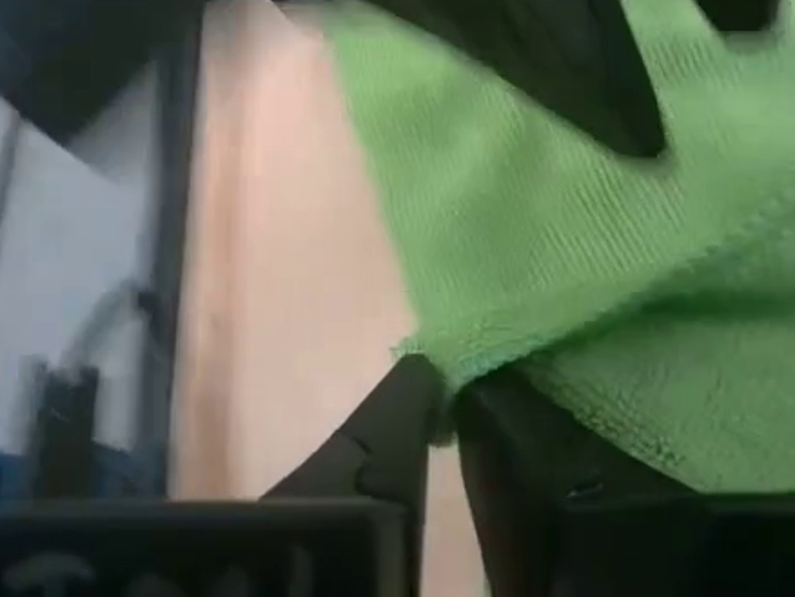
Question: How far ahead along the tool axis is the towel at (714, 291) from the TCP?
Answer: It's 1.4 inches.

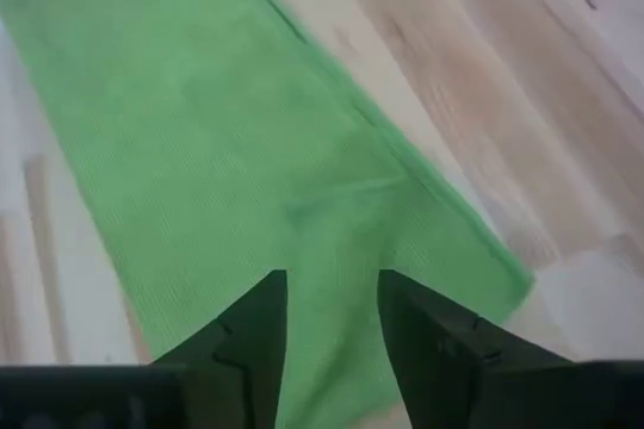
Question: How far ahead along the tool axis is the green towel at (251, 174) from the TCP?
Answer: It's 4.0 inches.

